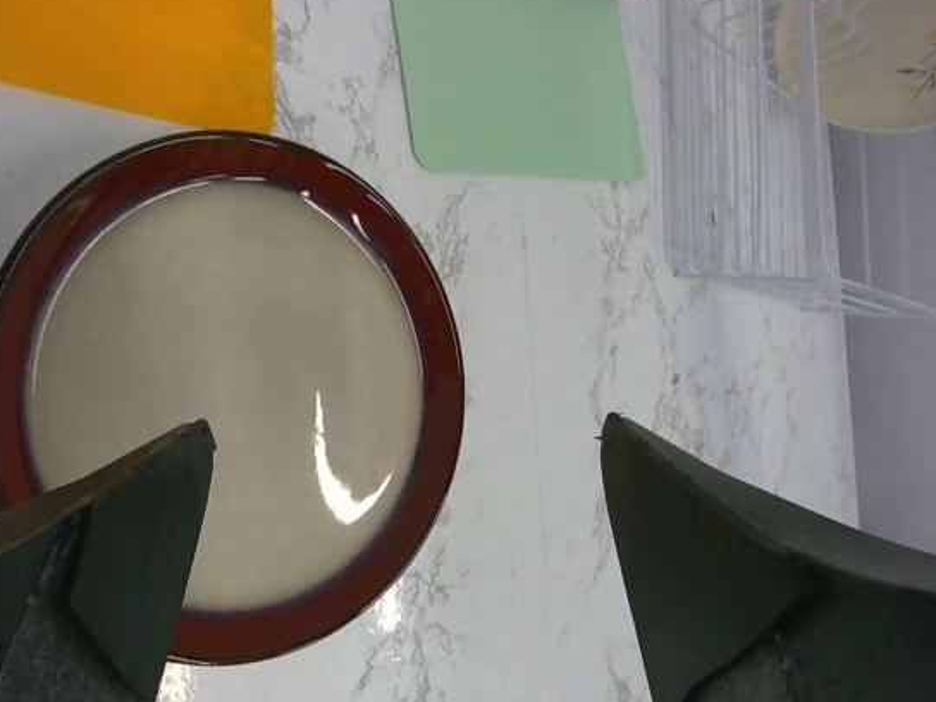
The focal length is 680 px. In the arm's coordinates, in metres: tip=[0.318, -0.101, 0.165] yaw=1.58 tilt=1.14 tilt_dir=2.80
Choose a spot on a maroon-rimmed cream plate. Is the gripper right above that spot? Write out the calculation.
Maroon-rimmed cream plate: at (166, 166)
Spot straight below the gripper: (177, 438)
Gap right in the picture ≈ -0.019 m
Gap up in the picture ≈ 0.099 m
Picture right, in the arm's axes = (cos(yaw), sin(yaw)) = (cos(1.58), sin(1.58)) = (-0.009, 1.000)
Picture up, in the arm's axes = (-sin(yaw), cos(yaw)) = (-1.000, -0.009)
Move = gap right × picture right + gap up × picture up = -0.019 × (-0.009, 1.000) + 0.099 × (-1.000, -0.009) = (-0.099, -0.020) m
New position = tip + move = (0.318, -0.101) + (-0.099, -0.020) = (0.219, -0.121) m
Length of the move = √((-0.099)² + (-0.020)²) = 0.101 m
Lined up (within 0.02 m)? 0.101 ≥ 0.02, so no
